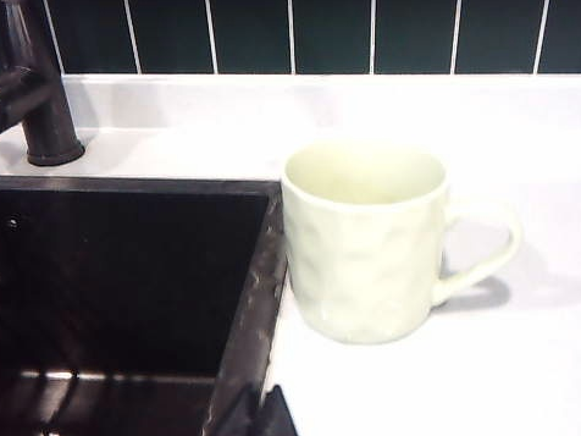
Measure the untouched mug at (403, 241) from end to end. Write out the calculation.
Real span ≈ 12.0 cm
Endpoints: (287, 241), (519, 241)
Span in pixels = 519 - 287 = 232 px
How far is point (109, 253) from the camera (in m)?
0.48
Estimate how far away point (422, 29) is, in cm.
52.2
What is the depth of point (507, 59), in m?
0.53
